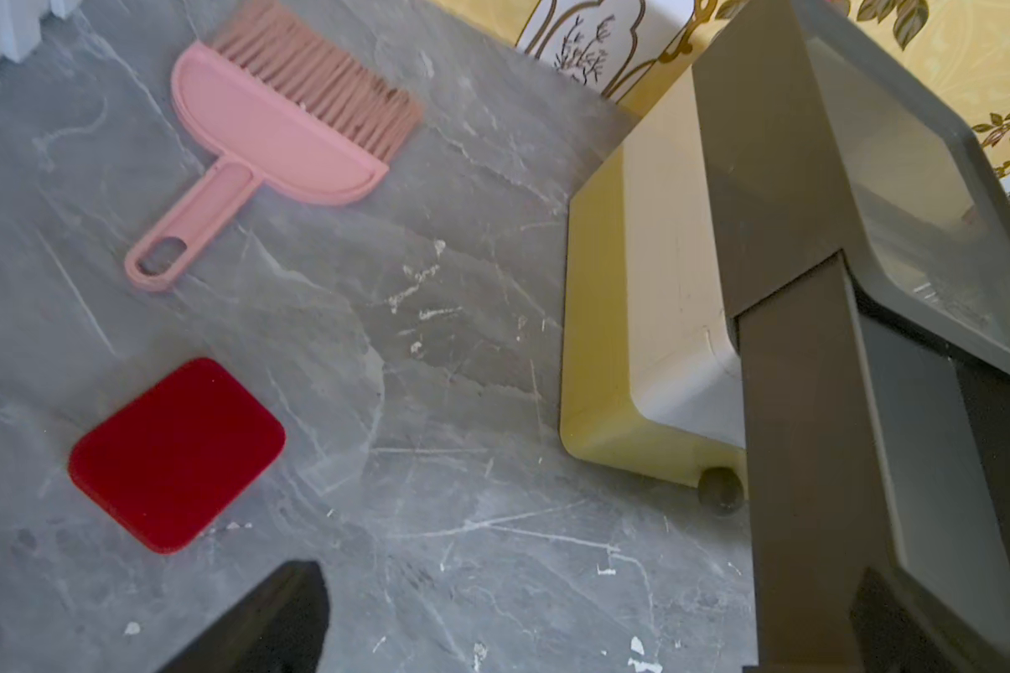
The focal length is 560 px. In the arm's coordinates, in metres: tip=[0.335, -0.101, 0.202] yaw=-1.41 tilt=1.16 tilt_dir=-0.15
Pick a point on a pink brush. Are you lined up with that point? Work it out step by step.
Pink brush: at (304, 126)
Where the gripper would land if it went straight down: (307, 646)
Offset right in the picture ≈ -0.067 m
Offset up in the picture ≈ 0.250 m
Picture right, in the arm's axes = (cos(yaw), sin(yaw)) = (cos(-1.41), sin(-1.41)) = (0.160, -0.987)
Picture up, in the arm's axes = (-sin(yaw), cos(yaw)) = (0.987, 0.160)
Move = offset right · picture right + offset up · picture up = -0.067 · (0.160, -0.987) + 0.250 · (0.987, 0.160) = (0.236, 0.106) m
Target = tip + move = (0.335, -0.101) + (0.236, 0.106) = (0.571, 0.005) m
Distance to move = √(0.236² + 0.106²) = 0.259 m
Lined up (within 0.02 m)? 0.259 ≥ 0.02, so no
